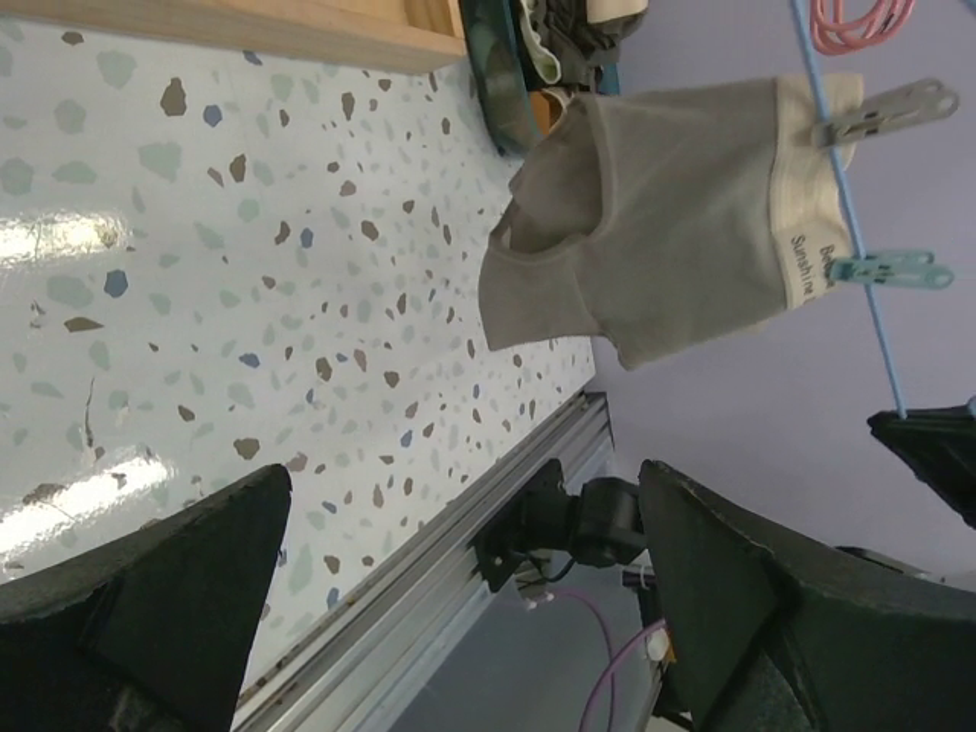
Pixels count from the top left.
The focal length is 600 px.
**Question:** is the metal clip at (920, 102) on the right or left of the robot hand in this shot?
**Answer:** right

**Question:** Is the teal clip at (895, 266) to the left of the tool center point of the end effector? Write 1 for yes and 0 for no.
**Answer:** 0

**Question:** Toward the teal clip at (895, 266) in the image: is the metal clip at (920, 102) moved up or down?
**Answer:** down

